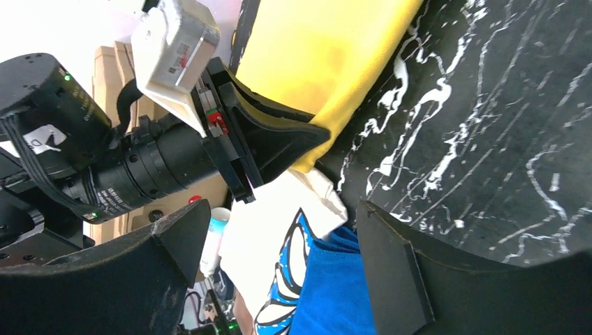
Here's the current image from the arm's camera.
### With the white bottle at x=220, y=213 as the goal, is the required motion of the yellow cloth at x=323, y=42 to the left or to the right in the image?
Left.

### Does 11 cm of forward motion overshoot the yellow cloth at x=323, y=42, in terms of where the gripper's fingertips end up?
No.

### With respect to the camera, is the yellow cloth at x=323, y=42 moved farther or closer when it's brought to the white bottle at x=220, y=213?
Farther.

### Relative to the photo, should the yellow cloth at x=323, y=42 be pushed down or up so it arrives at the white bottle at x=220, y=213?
Down.

